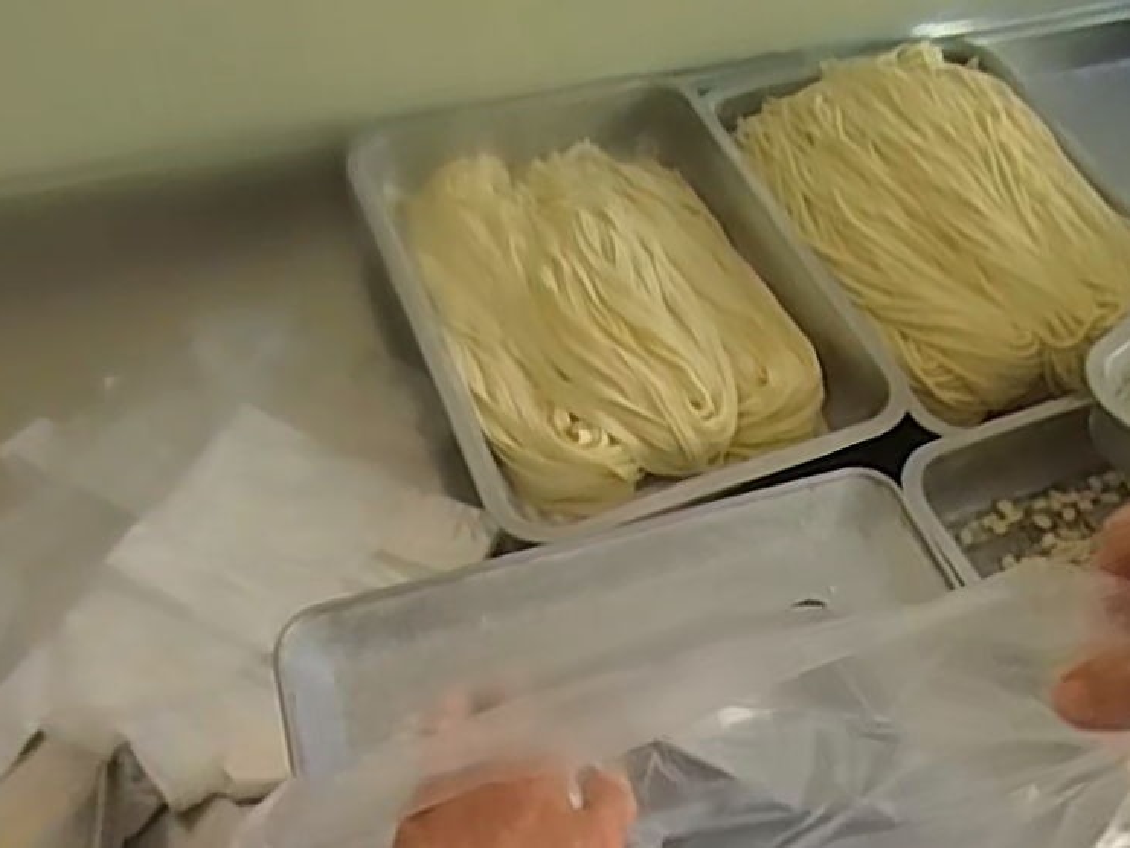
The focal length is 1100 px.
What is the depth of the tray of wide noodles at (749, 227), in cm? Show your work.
Endpoints: (531, 96), (700, 499)
Actual size ≈ 31.8 cm
Size in pixels = √((700 − 531)² + (499 − 96)²) = 437 px
Depth = focal length × actual size ÷ size in pixels = 1100 × 31.8 ÷ 437 = 80.0 cm
